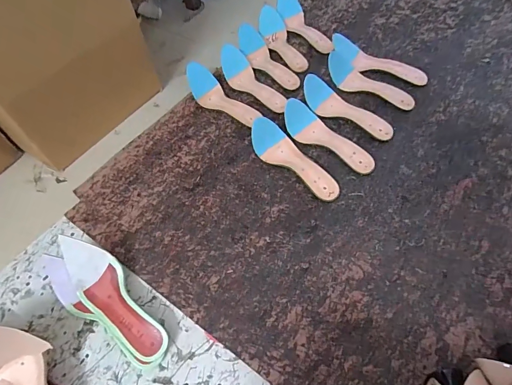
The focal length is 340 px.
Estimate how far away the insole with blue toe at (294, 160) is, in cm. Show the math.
Edges: (252, 123), (334, 200)
Actual size ≈ 22.1 cm
Apparent size = √((334 − 252)² + (200 − 123)²) = 112 px
Depth = focal length × actual size / apparent size = 340 × 22.1 / 112 = 67.1 cm
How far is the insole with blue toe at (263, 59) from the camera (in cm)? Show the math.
Edges: (239, 26), (295, 89)
Actual size ≈ 21.2 cm
Apparent size = √((295 − 239)² + (89 − 26)²) = 84 px
Depth = focal length × actual size / apparent size = 340 × 21.2 / 84 = 85.8 cm
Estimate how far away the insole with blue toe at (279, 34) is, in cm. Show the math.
Edges: (262, 6), (302, 72)
Actual size ≈ 20.2 cm
Apparent size = √((302 − 262)² + (72 − 6)²) = 77 px
Depth = focal length × actual size / apparent size = 340 × 20.2 / 77 = 89.2 cm
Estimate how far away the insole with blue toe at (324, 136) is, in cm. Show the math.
Edges: (285, 106), (370, 172)
Actual size ≈ 22.1 cm
Apparent size = √((370 − 285)² + (172 − 106)²) = 108 px
Depth = focal length × actual size / apparent size = 340 × 22.1 / 108 = 69.6 cm
